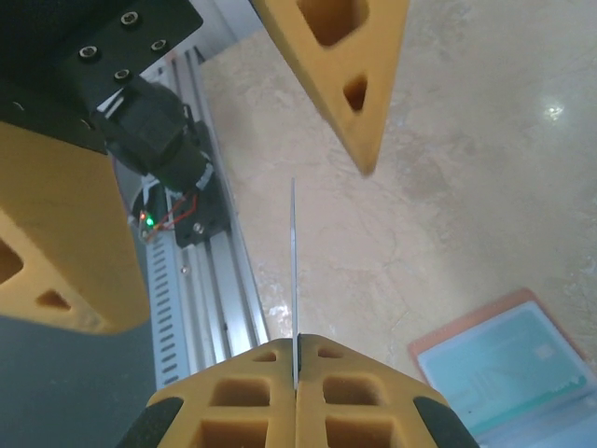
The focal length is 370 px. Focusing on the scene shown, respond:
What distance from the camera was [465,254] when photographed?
0.313m

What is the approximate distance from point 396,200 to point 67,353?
1.341 ft

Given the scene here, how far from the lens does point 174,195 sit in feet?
1.557

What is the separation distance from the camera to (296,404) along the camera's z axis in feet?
0.202

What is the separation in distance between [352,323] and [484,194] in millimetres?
167

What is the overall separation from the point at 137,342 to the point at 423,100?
1.363 feet

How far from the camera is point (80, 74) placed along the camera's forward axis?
0.111 meters

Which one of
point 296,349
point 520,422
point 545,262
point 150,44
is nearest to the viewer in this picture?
point 296,349

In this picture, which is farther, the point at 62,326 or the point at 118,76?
the point at 118,76

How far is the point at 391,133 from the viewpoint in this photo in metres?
0.404

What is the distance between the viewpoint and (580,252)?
280 mm

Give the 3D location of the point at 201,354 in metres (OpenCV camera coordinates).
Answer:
(-0.094, 0.132, 0.365)

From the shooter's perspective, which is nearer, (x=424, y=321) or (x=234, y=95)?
(x=424, y=321)

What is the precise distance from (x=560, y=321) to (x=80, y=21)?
32.6 cm

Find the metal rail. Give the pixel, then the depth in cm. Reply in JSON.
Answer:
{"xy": [201, 280], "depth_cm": 40.8}

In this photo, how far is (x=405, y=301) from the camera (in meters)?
0.314

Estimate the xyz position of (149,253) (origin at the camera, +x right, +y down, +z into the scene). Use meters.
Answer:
(-0.183, 0.040, 0.459)

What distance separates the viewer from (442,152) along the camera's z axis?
1.208ft

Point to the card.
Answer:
(294, 261)
